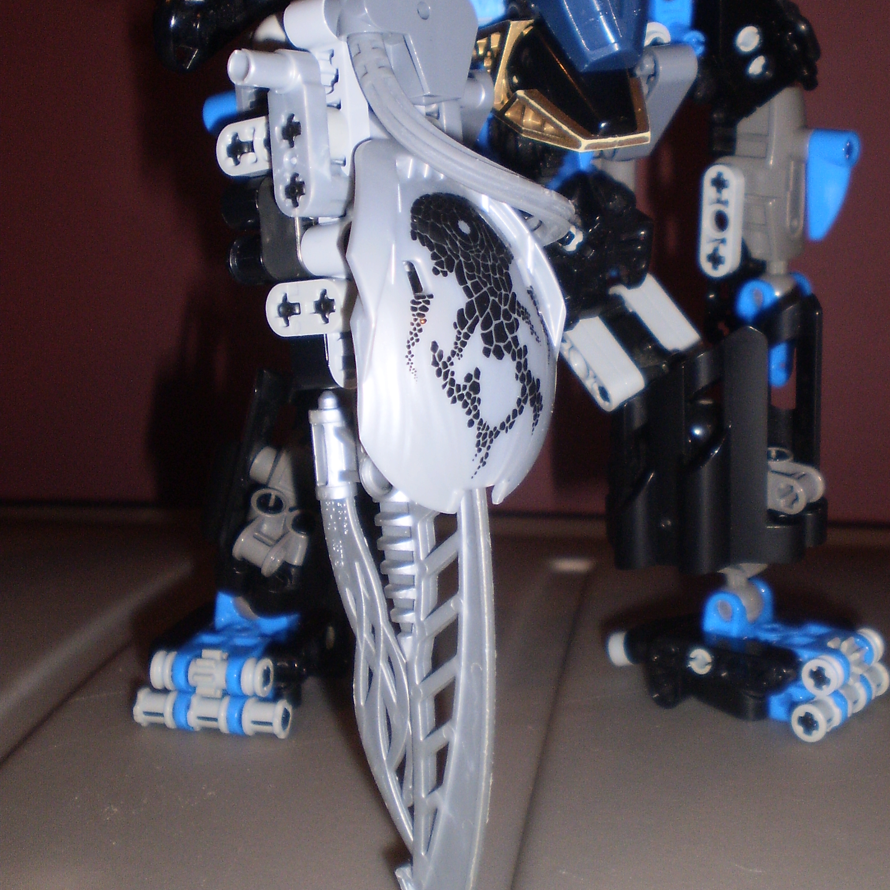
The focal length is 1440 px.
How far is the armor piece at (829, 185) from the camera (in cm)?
30.6
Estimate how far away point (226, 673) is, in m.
0.285
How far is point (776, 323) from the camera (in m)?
0.305
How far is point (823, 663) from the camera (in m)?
0.289
